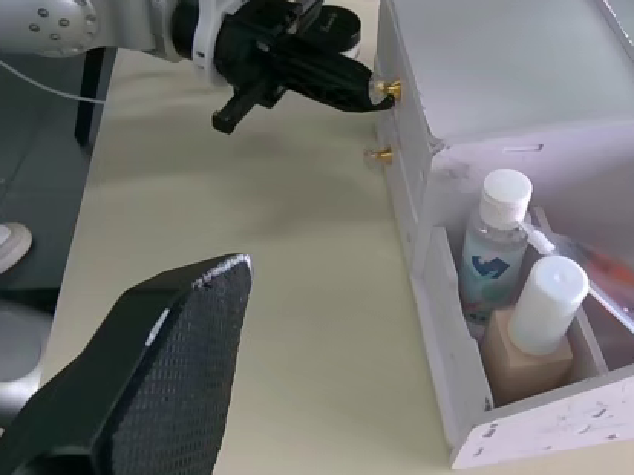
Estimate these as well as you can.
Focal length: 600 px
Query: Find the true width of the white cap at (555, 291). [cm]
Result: about 2.3 centimetres
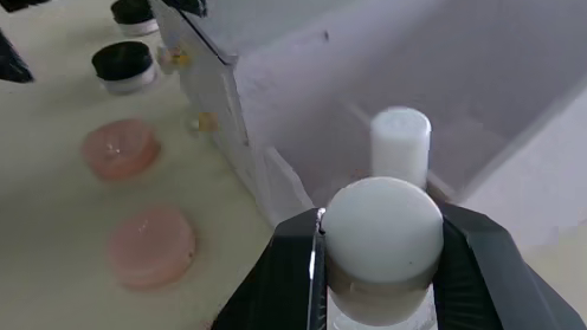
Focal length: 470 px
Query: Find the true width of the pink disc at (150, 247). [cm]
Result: about 5.1 centimetres
